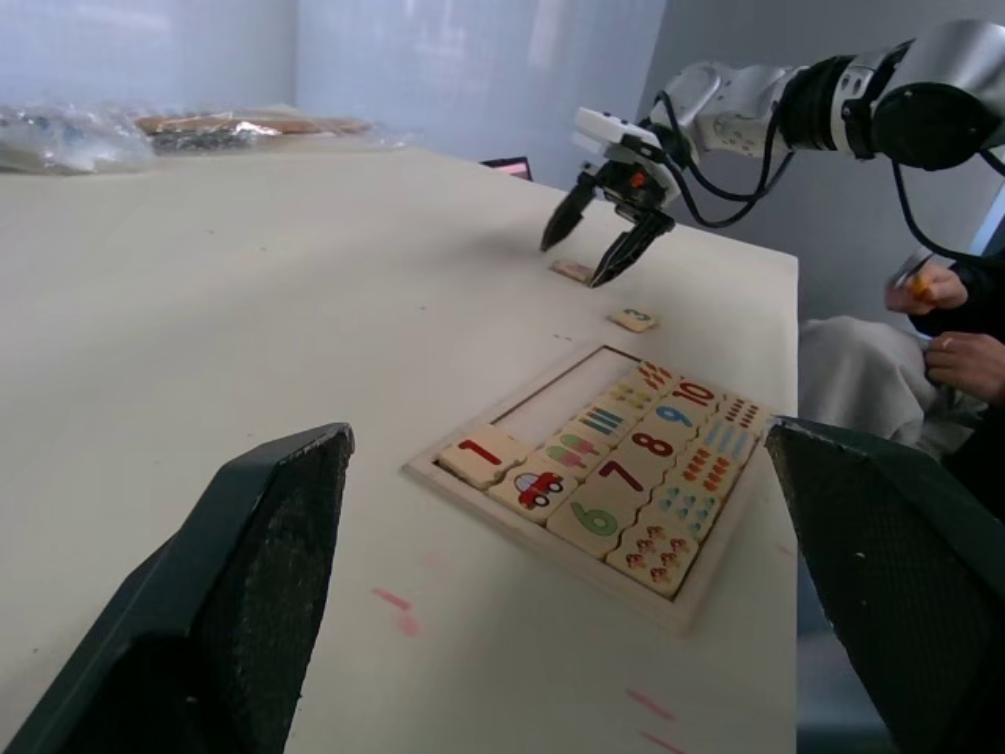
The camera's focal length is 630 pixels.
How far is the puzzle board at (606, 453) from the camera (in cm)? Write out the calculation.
Real size ≈ 12.9 cm
Opposite edges: (510, 396), (733, 528)
Size in the image = sqrt((733 - 510)^2 + (528 - 396)^2) = 259 px
Depth = focal length * real size / size in the image = 630 * 12.9 / 259 = 31.4 cm
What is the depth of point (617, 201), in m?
0.519
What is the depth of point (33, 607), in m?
0.184
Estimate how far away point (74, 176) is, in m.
0.522
